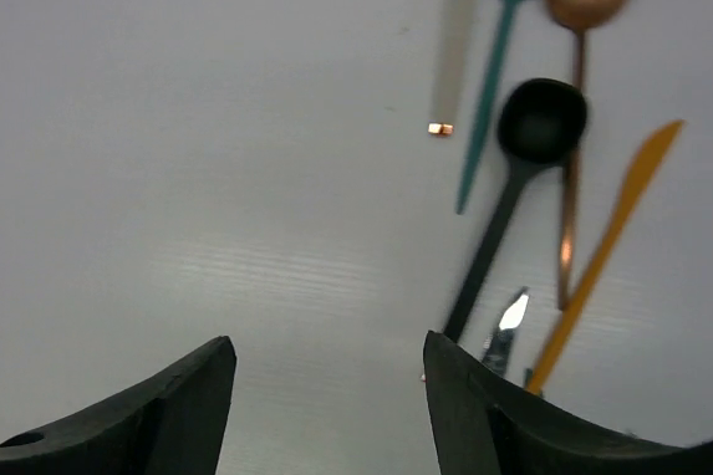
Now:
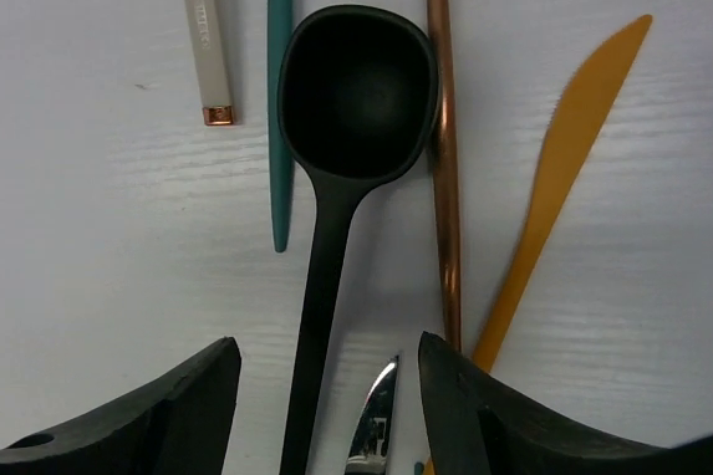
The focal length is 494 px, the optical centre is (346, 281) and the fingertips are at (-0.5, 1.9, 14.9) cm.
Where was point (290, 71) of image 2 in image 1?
[511, 102]
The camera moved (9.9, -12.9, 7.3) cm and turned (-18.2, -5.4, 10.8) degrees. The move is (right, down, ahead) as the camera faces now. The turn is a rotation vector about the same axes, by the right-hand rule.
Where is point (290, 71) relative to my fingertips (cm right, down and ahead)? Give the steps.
Same point in image 1: (511, 102)
Lens distortion: small
With the camera's turn undone = (511, 102) rotated by (18.2, 5.4, -10.8) degrees = (543, -162)
Parallax in x = 543 - 290 = 253 px
Pixels from centre = 543 - 346 = 197 px
Depth = (focal length × move right - pixels from centre × move ahead) / parallax = (494 × 9.9 - 197 × 7.3) / 253 = (4890.6 - 1438.1) / 253 = 3452.5 / 253 = 13.6 cm
Right of the camera = (x - centre x) × depth / focal length = (290 - 346) × 13.6 / 494 = -1.5 cm
Down from the camera = (y - centre y) × depth / focal length = (71 - 281) × 13.6 / 494 = -5.8 cm
From the fingertips = (right, down, depth) - fingertips = (-1.5, -5.8, 13.6) - (-0.5, 1.9, 14.9) = (-1.0, -7.7, -1.3) cm
Between the fingers? no
